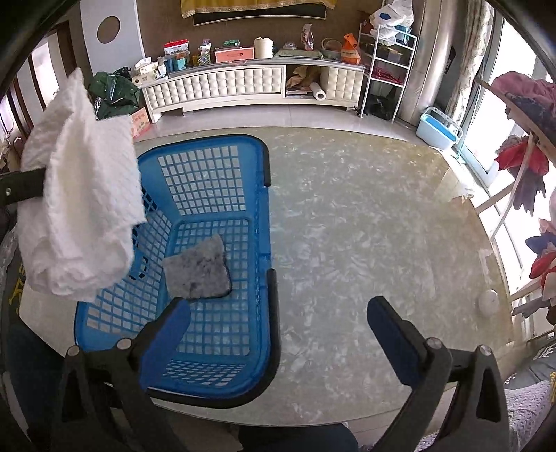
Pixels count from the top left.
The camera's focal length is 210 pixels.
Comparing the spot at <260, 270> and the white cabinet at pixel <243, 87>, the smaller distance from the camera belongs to the spot at <260, 270>.
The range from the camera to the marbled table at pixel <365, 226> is 33cm.
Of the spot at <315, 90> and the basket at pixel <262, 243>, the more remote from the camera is the spot at <315, 90>.
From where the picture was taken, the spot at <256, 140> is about 23cm away.
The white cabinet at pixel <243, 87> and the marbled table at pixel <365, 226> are 149cm apart.
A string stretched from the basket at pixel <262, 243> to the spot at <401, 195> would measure 34cm.
